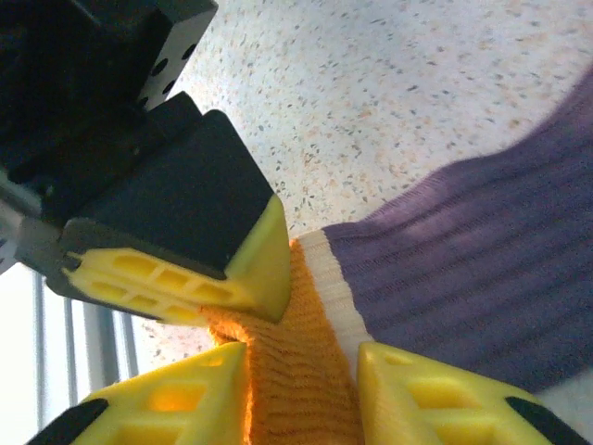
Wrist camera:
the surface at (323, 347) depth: 13 centimeters
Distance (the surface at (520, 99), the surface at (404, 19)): 7 centimeters
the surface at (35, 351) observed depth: 24 centimeters
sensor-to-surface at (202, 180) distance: 10 centimeters
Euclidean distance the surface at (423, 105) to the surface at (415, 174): 3 centimeters
